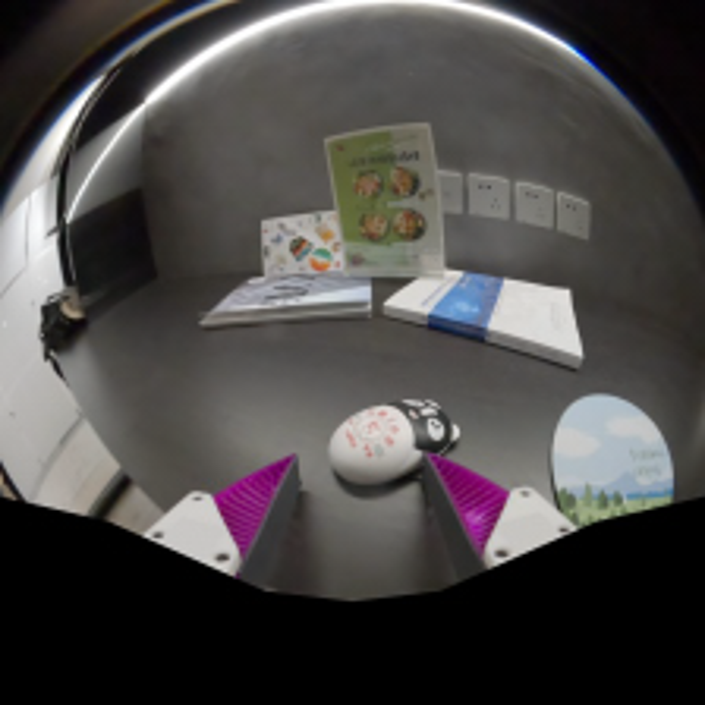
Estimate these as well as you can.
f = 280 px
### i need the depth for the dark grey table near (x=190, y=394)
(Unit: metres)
0.291

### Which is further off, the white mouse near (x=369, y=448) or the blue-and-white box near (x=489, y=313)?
blue-and-white box

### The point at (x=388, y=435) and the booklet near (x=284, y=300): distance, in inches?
14.6

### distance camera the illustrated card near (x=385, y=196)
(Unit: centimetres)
46.3

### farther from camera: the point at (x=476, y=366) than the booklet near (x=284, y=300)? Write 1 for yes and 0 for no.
0

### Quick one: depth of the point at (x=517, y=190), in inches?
16.2

